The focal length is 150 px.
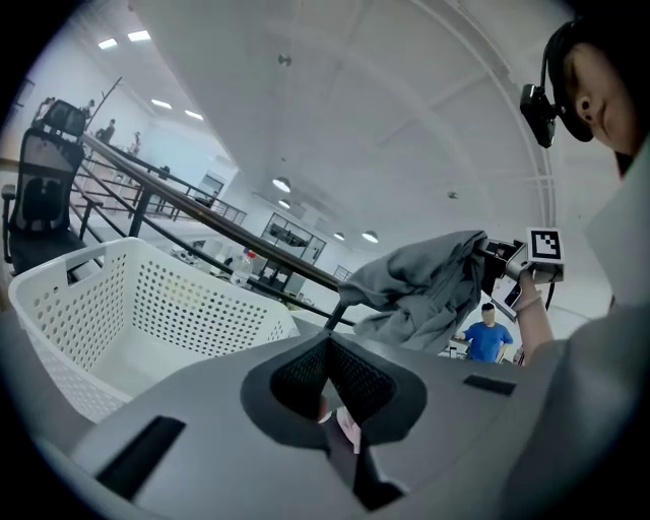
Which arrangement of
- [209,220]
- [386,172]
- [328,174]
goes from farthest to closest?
[328,174] > [386,172] > [209,220]

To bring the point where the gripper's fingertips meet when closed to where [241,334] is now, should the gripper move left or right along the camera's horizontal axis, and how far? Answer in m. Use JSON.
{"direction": "left", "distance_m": 0.203}

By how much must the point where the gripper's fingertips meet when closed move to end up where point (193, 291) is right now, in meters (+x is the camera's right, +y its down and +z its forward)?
(-0.271, 0.015, 0.133)

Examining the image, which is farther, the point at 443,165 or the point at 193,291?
the point at 443,165

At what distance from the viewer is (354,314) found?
2.704 metres

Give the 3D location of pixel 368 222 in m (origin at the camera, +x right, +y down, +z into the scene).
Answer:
(1.651, -1.401, 6.023)

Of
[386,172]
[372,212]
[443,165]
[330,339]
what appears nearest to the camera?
[330,339]

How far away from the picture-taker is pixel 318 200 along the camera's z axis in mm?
6213

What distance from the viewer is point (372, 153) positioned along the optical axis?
119.31 inches

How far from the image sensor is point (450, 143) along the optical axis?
180.9cm

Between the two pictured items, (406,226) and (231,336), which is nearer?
(231,336)

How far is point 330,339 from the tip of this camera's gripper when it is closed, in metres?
0.011

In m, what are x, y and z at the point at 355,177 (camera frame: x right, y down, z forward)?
(0.805, -2.260, 3.998)

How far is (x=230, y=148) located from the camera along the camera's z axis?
285.5cm

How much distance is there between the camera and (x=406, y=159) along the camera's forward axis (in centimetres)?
272.0

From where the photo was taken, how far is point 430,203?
3424 millimetres

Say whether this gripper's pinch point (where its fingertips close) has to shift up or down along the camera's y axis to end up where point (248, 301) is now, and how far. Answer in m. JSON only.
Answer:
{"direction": "down", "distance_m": 0.040}

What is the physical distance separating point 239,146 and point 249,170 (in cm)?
143.1

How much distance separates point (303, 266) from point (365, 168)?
12.208 ft

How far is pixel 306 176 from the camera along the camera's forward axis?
15.948 feet

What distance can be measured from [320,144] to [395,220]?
3368 millimetres

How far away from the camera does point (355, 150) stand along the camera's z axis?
123.94 inches

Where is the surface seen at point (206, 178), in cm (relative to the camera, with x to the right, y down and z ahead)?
(-411.7, -271.3, 411.5)

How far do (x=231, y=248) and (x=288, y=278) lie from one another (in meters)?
3.386

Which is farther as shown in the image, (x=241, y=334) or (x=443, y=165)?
(x=443, y=165)

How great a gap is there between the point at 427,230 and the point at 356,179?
8.580 feet

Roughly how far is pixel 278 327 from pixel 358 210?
5.717m
